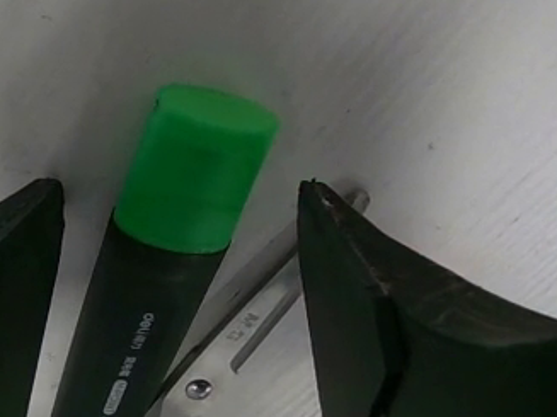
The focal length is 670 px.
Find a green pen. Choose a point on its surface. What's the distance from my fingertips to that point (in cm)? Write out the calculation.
Where the fingertips would meet: at (177, 194), depth ≈ 14.9 cm
Green pen: at (205, 145), depth ≈ 13.0 cm
Forward = object depth − fingertip depth = 13.0 − 14.9 = -1.9 cm
Right of the fingertips ≈ 0.6 cm
Down from the fingertips ≈ -1.2 cm
Total distance = √(forward² + right² + down²) = √((-1.9)² + 0.6² + (-1.2)²) = 2.3 cm
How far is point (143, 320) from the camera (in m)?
0.151
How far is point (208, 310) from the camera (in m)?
0.174
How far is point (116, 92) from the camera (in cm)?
14.1
